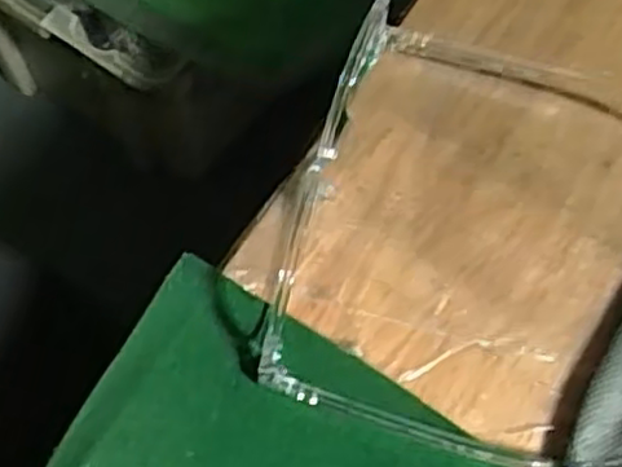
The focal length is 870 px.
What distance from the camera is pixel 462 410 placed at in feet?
0.99

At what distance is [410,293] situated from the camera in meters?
0.32

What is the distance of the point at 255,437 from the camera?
0.945 ft

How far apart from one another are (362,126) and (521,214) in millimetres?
68

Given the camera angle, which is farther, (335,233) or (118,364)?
(335,233)

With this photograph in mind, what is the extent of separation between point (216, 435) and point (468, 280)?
10.5 cm

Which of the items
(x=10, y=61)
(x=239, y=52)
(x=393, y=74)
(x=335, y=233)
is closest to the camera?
(x=335, y=233)

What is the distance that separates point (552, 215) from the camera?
333 mm

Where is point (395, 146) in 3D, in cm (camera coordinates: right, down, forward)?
(3.2, -3.3, 33.5)

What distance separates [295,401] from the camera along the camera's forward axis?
29.3 cm

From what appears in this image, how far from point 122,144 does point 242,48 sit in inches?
14.49

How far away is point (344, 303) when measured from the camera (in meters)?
0.31

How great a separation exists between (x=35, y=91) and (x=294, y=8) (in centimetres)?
47.7

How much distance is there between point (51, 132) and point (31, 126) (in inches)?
1.13

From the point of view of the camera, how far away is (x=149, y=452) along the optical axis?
0.28 metres

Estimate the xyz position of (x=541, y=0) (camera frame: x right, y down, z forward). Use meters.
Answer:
(0.097, -0.098, 0.370)

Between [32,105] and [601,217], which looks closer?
[601,217]

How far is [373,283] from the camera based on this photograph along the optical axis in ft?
1.04

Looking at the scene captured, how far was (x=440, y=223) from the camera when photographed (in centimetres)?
32.5

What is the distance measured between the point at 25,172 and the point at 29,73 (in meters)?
0.16

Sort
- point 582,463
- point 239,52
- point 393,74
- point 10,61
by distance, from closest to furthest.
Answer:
1. point 582,463
2. point 393,74
3. point 239,52
4. point 10,61

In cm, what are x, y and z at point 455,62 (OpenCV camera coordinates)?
(5.9, -6.9, 35.4)

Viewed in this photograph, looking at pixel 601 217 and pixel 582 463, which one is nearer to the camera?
pixel 582 463
